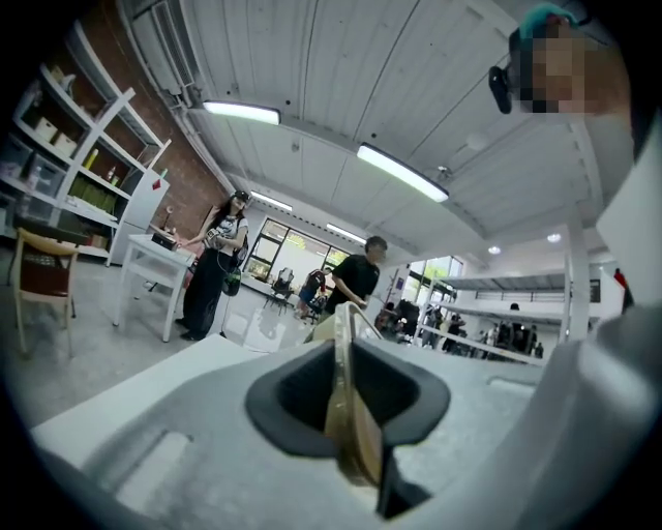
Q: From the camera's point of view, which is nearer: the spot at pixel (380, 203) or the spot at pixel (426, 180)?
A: the spot at pixel (426, 180)
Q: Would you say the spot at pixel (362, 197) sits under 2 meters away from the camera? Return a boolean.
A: false
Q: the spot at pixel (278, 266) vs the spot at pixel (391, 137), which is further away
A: the spot at pixel (278, 266)
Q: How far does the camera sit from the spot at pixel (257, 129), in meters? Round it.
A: 1.9 meters
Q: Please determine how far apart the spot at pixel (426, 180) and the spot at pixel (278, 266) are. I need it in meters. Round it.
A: 4.2 meters
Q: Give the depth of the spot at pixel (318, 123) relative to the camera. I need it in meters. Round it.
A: 1.6 meters
